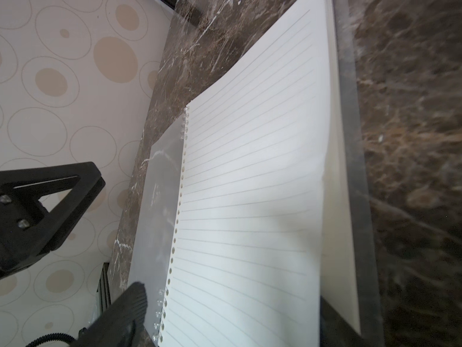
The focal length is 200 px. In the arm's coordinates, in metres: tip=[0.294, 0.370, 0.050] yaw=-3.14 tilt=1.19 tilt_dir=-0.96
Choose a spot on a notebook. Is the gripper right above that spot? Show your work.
Notebook: at (241, 306)
Spot straight below the gripper: (271, 287)
Gap right in the picture ≈ -0.025 m
Gap up in the picture ≈ -0.011 m
Picture right, in the arm's axes = (cos(yaw), sin(yaw)) = (cos(-3.14), sin(-3.14)) = (-1.000, -0.002)
Picture up, in the arm's axes = (-sin(yaw), cos(yaw)) = (0.002, -1.000)
Move = gap right × picture right + gap up × picture up = -0.025 × (-1.000, -0.002) + (-0.011) × (0.002, -1.000) = (0.025, 0.011) m
New position = tip + move = (0.294, 0.370) + (0.025, 0.011) = (0.319, 0.381) m
Length of the move = √(0.025² + 0.011²) = 0.027 m
Lined up (within 0.02 m)? 0.027 ≥ 0.02, so no
